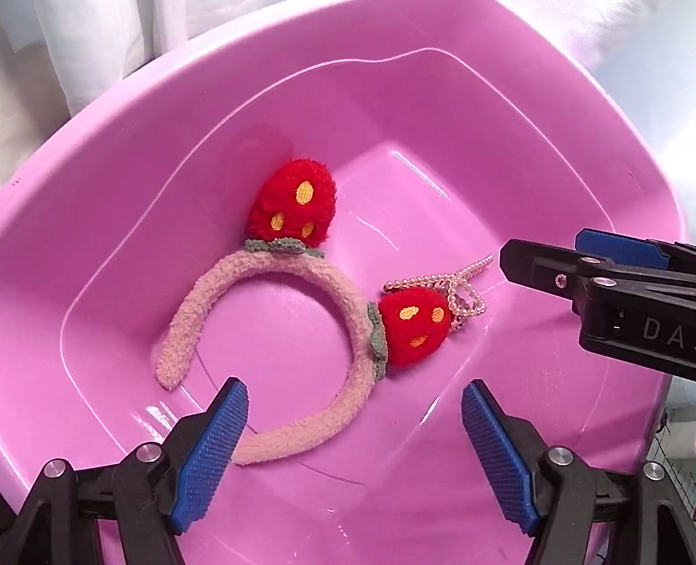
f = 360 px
Prompt: What is the distance between the camera and point <568, 211>?
Response: Around 25.1 cm.

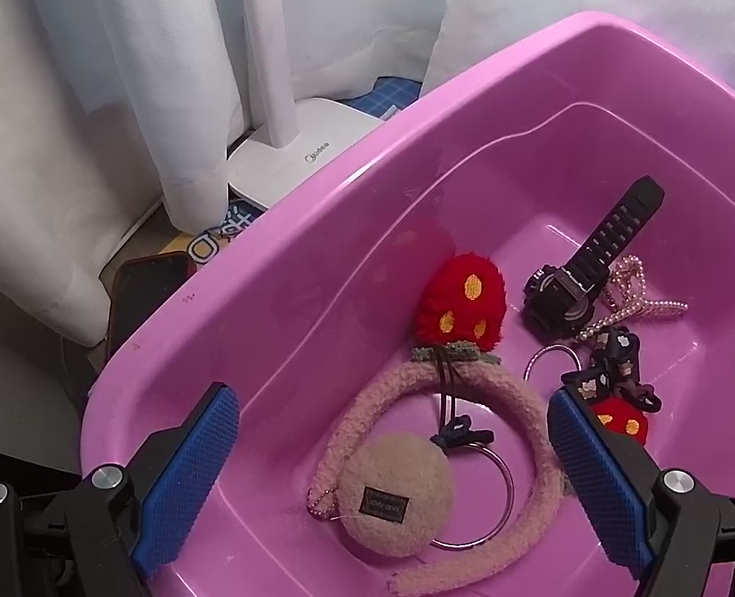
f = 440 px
Prompt: What is the distance between the camera and point <687, 383>?
Response: Around 28.4 cm.

